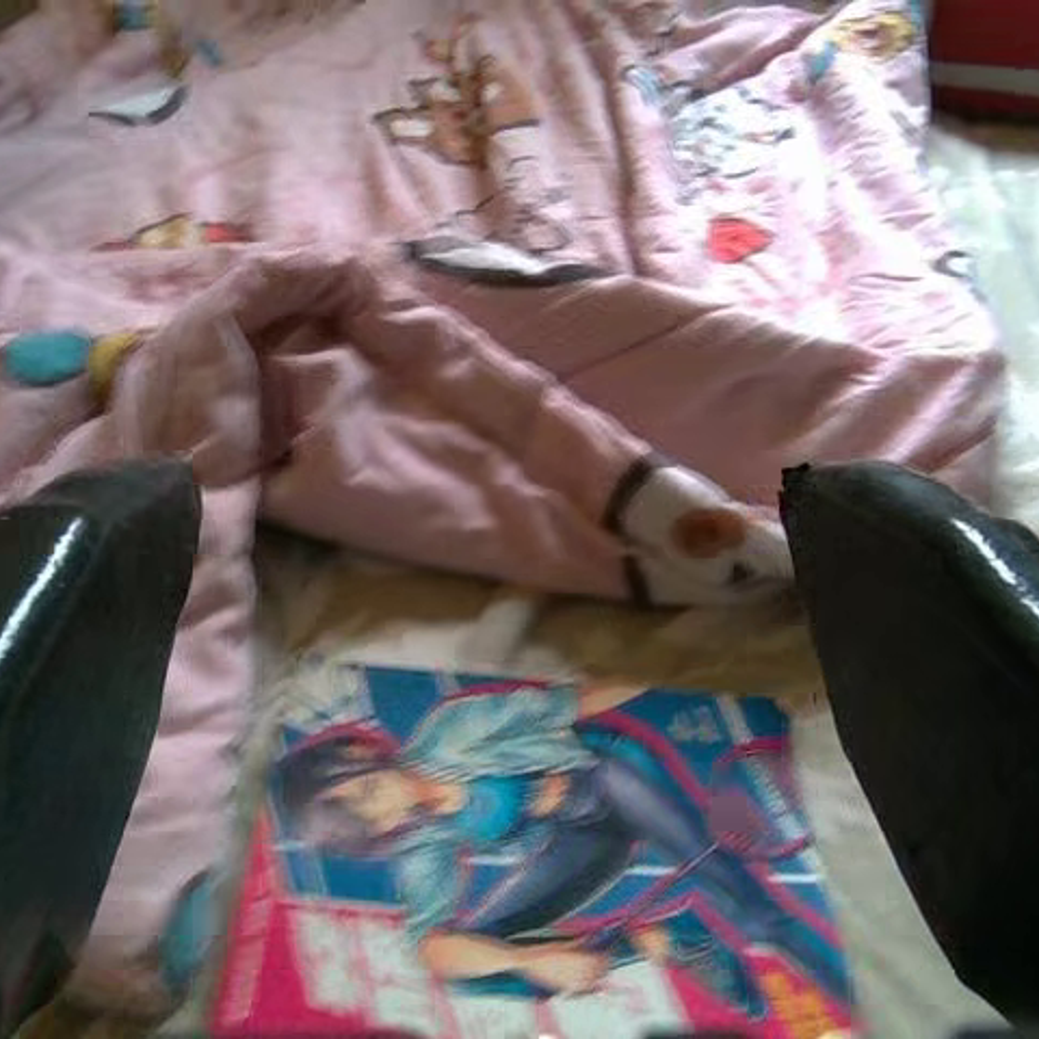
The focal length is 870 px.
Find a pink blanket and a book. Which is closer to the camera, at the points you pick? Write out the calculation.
Pink blanket: pixel (496, 291), depth: about 42.4 cm
Book: pixel (492, 856), depth: about 30.0 cm
Compare the depths: 30.0 < 42.4
Closer to the camera: book
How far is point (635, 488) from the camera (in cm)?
37.4
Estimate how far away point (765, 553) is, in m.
0.363
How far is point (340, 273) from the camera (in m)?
0.395
